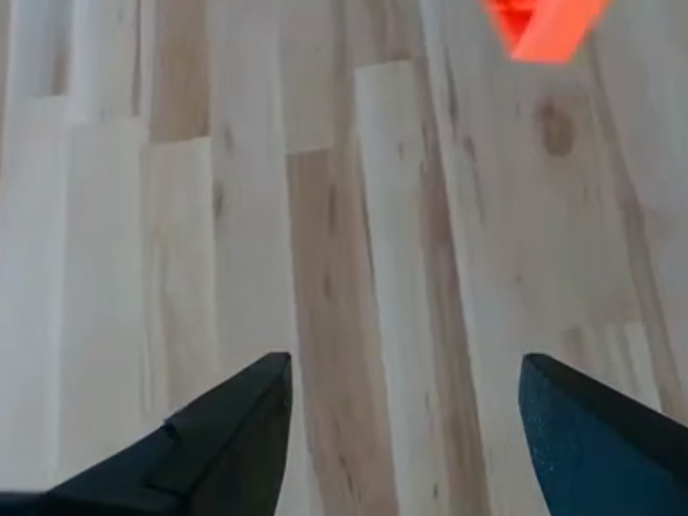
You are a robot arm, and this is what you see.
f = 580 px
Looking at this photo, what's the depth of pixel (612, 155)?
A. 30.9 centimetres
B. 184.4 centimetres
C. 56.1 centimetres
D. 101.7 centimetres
A. 30.9 centimetres
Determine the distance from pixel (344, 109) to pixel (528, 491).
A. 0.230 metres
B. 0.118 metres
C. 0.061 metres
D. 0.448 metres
A. 0.230 metres
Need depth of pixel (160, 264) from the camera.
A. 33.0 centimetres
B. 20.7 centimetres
A. 33.0 centimetres
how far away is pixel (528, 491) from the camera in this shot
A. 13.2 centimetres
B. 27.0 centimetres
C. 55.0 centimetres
B. 27.0 centimetres
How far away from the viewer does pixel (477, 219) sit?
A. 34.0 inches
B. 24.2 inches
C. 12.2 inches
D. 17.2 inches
C. 12.2 inches
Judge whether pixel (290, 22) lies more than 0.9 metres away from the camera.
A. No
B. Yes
A. No
